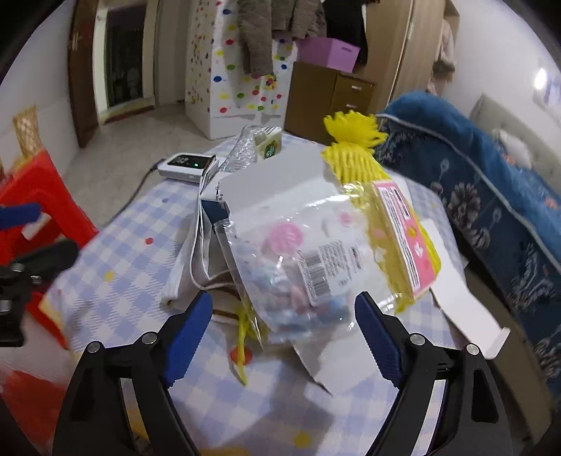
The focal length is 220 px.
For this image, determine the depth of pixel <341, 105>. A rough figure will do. 1185 millimetres
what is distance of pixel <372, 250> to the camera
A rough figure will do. 129 millimetres
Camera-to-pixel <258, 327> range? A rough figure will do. 119 millimetres
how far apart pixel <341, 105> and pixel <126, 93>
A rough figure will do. 3775 millimetres
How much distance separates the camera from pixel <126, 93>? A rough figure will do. 2387 millimetres
